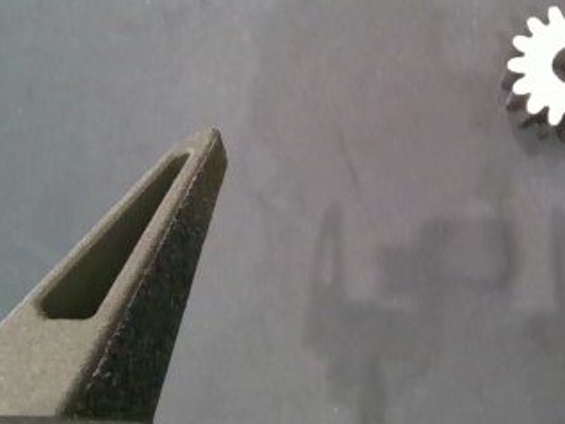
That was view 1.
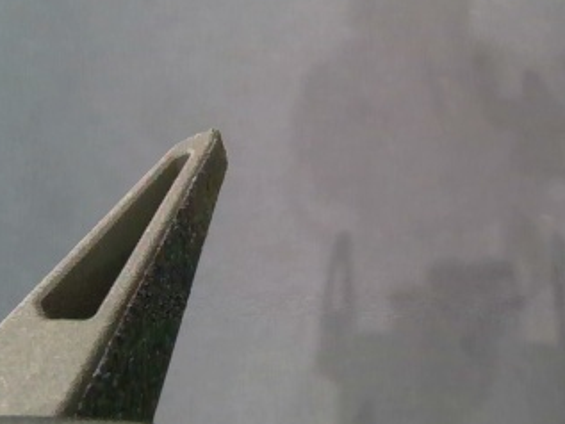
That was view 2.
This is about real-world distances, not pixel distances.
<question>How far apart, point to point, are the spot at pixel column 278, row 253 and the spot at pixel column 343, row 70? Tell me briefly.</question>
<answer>Best guess: 97 millimeters.</answer>
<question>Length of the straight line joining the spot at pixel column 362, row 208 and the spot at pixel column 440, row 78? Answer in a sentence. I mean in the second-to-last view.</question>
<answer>I'd say 70 millimeters.</answer>
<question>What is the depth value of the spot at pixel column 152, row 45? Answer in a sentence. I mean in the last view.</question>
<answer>It's 319 millimeters away.</answer>
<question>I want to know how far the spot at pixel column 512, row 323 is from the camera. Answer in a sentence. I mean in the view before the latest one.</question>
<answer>Its depth is about 248 millimeters.</answer>
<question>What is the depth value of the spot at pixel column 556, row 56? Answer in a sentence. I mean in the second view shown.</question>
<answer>I'd say 258 millimeters.</answer>
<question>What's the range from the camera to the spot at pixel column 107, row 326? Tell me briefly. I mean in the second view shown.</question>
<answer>About 82 millimeters from the camera.</answer>
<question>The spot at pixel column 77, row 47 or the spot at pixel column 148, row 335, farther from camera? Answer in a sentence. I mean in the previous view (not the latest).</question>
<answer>The spot at pixel column 77, row 47 is further.</answer>
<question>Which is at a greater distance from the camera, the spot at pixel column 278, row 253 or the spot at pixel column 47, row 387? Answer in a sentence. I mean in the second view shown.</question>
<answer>The spot at pixel column 278, row 253, it's more distant.</answer>
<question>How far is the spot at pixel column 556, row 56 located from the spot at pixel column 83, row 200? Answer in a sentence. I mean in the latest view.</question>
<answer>It's about 252 millimeters.</answer>
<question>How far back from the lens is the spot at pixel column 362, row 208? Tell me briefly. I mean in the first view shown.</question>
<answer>Around 266 millimeters.</answer>
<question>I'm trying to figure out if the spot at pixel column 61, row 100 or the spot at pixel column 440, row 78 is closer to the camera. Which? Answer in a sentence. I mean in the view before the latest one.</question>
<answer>That's the spot at pixel column 440, row 78.</answer>
